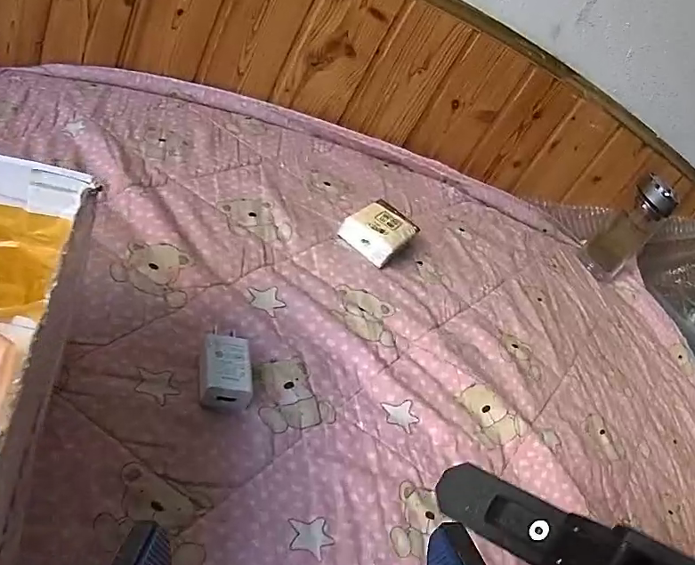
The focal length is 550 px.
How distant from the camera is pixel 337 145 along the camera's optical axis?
666 millimetres

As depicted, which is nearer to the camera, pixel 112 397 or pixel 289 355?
pixel 112 397

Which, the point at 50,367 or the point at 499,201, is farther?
the point at 499,201

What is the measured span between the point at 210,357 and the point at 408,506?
0.161m

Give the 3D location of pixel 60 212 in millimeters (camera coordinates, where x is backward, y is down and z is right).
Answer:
(-246, -40, -141)

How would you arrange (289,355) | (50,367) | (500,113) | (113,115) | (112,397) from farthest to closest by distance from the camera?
(500,113) > (113,115) > (289,355) > (112,397) > (50,367)

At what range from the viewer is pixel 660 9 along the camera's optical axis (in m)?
0.591

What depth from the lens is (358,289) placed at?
0.470m

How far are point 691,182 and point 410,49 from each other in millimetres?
552

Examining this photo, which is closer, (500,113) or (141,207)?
(141,207)

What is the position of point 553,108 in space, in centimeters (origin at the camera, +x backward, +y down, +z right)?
(-68.9, -24.7, 28.1)

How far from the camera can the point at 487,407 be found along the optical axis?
1.417 feet

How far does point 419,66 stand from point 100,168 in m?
0.390

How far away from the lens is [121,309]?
1.129 feet

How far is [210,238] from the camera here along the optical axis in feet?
1.422

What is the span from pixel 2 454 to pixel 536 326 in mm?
540

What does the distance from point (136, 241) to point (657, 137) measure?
0.756 meters

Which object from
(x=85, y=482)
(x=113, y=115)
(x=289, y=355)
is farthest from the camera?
(x=113, y=115)

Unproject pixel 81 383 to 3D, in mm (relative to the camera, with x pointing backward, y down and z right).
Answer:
(-291, 55, -156)

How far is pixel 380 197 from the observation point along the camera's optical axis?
61.6 cm

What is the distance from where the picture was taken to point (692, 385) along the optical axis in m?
0.721

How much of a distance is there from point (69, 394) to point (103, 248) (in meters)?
0.131

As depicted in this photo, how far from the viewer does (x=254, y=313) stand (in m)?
0.388
